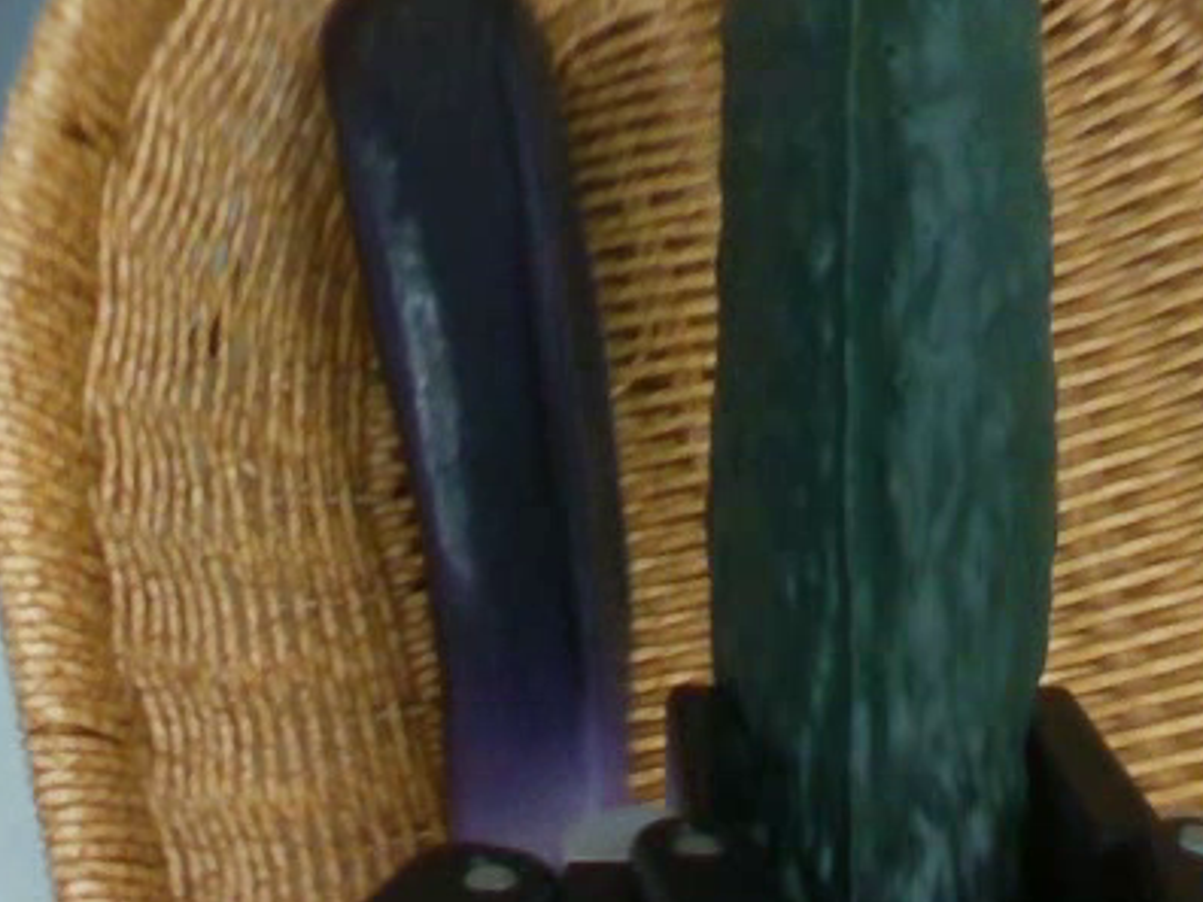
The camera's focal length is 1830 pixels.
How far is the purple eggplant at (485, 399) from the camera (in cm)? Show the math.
Physical size ≈ 3.5 cm
Edges: (398, 414), (602, 380)
Apparent size = sqrt((602 - 398)^2 + (414 - 380)^2) = 207 px
Depth = focal length * physical size / apparent size = 1830 * 3.5 / 207 = 30.9 cm
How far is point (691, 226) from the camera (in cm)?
33.3
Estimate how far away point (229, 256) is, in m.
0.327
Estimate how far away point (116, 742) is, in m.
0.273
